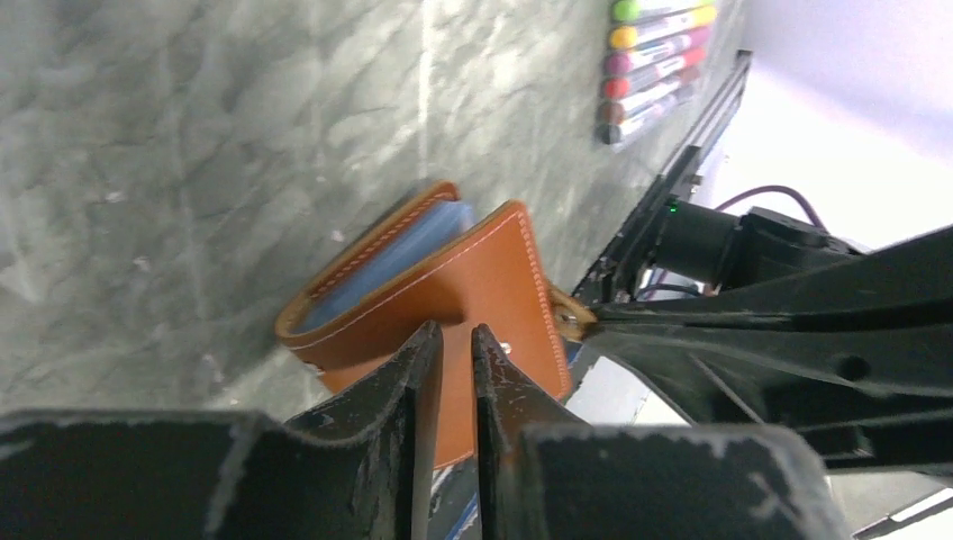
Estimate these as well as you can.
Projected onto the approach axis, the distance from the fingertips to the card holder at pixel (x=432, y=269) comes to 0.007 m.
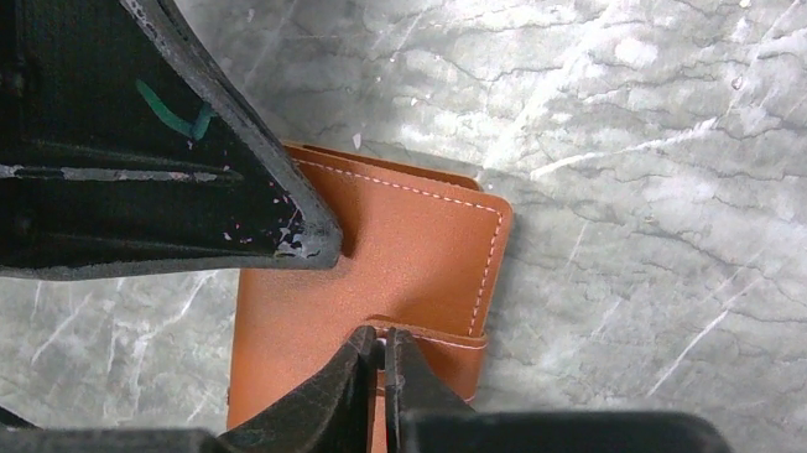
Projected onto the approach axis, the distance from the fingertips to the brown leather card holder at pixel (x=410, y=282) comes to 0.017 m.
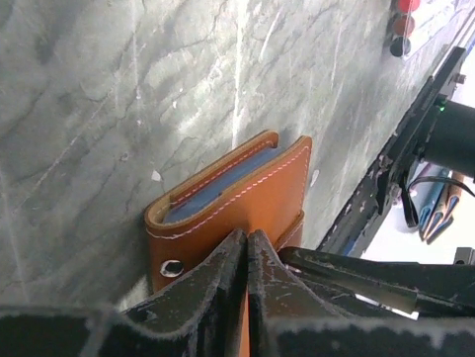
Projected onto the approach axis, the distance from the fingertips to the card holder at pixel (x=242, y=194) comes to 0.007 m.
